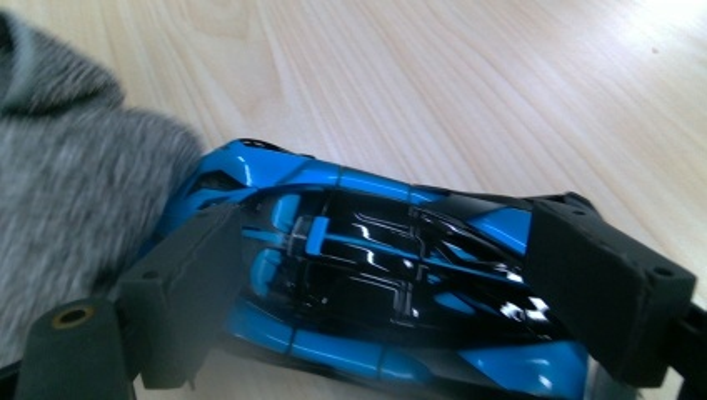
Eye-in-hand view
measured depth of pixel 462,40 (centimeters):
20.0
d(pixel 320,277, pixel 244,382) (centimeters):
4.3
distance between pixel 617,209 and pixel 462,40 (centimeters):
11.6
